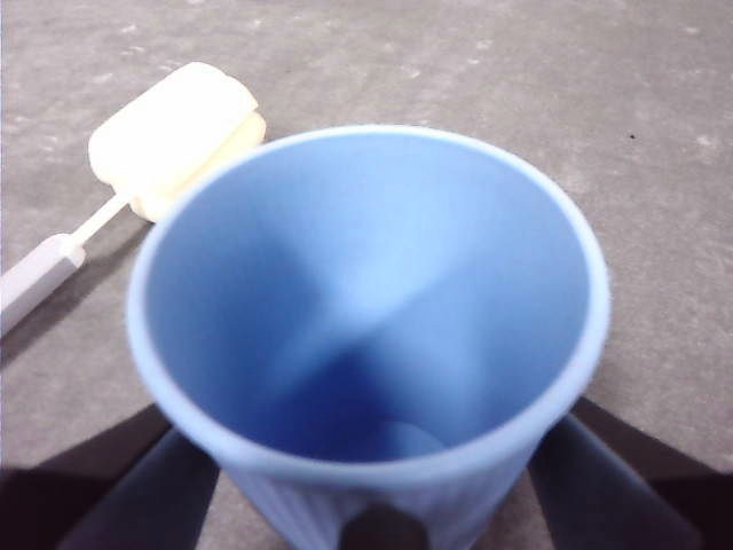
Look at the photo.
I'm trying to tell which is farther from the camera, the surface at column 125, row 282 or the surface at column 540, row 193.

Depth comparison of the surface at column 125, row 282 and the surface at column 540, row 193: the farther is the surface at column 125, row 282.

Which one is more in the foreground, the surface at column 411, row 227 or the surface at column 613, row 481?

Out of the surface at column 411, row 227 and the surface at column 613, row 481, closest to the camera is the surface at column 613, row 481.

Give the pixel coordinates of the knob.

No knob in view, so I can't say.

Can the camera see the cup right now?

yes

